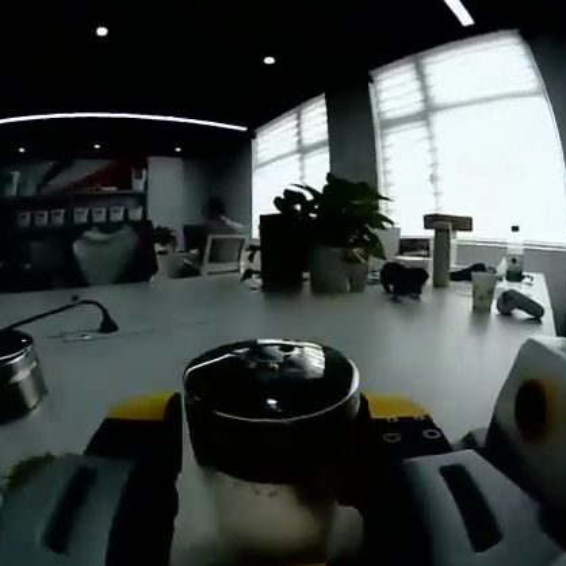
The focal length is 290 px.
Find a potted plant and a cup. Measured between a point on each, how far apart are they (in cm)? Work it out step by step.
Potted plant: pixel (339, 215), depth ≈ 83.0 cm
Cup: pixel (484, 280), depth ≈ 53.2 cm
Gap across the image ≈ 34.9 cm
Depth gap = 83.0 - 53.2 = 29.8 cm
Distance = √(gap across the image² + depth gap²) = √(34.9² + 29.8²) = 45.9 cm
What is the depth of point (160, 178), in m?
4.775
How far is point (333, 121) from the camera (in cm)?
277.5
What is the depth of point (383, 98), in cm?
230.0
